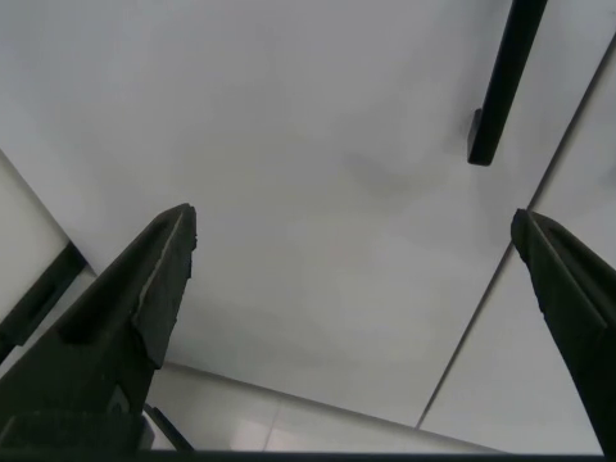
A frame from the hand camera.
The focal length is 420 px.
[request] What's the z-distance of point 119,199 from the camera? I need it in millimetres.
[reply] Looks like 345 mm.
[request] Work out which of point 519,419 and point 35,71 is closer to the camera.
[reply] Point 35,71.
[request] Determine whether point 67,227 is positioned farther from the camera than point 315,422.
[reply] no
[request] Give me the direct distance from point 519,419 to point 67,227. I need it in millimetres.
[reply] Approximately 510 mm.
